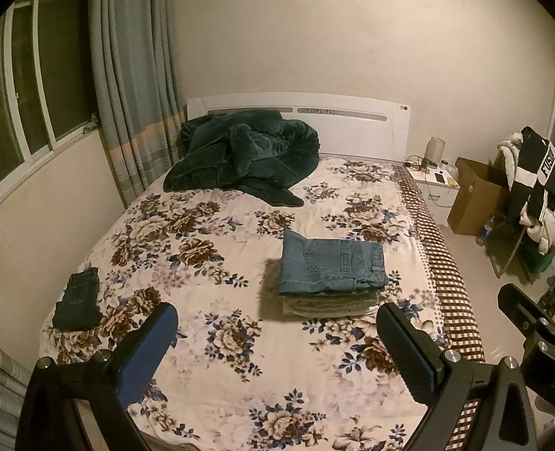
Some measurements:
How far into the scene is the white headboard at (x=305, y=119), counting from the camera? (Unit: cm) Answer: 159.2cm.
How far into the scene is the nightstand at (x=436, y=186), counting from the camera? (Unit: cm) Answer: 141.4cm.
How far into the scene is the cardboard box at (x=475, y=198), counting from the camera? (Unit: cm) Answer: 135.0cm.
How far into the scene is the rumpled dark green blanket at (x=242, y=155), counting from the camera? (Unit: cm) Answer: 119.4cm.
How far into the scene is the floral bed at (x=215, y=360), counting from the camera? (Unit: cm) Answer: 58.4cm.
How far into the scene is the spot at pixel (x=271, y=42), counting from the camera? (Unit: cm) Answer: 135.7cm.
